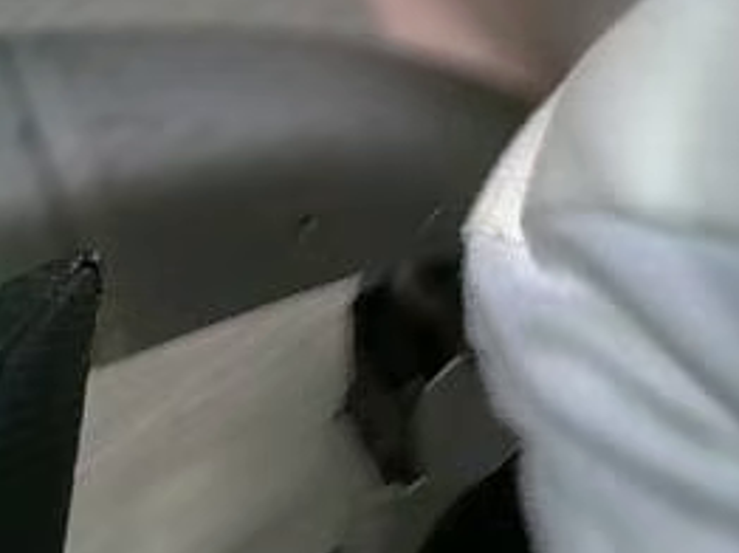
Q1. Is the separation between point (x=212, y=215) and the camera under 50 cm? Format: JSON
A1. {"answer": true}

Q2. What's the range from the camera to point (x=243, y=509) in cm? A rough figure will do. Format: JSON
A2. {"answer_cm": 88}

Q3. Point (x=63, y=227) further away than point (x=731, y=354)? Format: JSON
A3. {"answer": true}

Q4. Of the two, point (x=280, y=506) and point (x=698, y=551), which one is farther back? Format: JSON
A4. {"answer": "point (x=280, y=506)"}

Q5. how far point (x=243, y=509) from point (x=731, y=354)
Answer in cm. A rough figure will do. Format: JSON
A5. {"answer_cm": 82}

